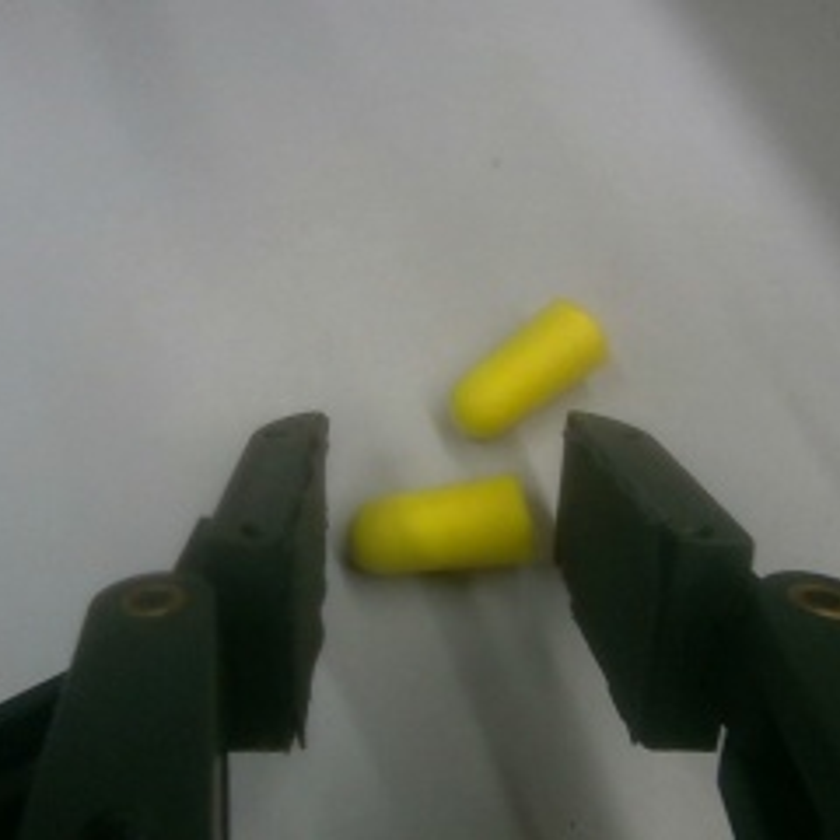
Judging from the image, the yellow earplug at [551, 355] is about 25mm long.
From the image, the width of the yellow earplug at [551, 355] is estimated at 11mm.
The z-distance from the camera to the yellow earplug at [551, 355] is 111mm.
